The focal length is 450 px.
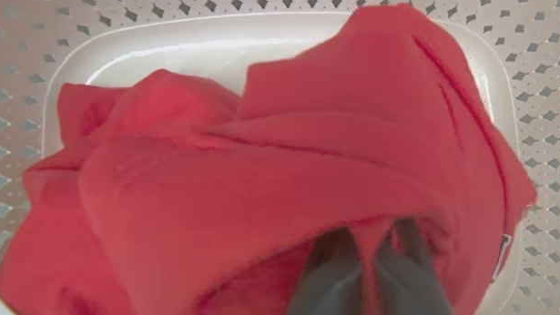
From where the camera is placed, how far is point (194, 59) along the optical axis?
26.3 centimetres

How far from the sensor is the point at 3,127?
0.219 m

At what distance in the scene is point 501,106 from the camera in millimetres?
248

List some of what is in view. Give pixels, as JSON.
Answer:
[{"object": "red clothes", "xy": [255, 166]}]

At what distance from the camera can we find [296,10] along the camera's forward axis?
9.71 inches

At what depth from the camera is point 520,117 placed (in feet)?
0.804

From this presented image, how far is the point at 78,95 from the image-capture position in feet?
0.788

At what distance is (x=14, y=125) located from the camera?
0.225 m

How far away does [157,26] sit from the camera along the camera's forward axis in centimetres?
25.5
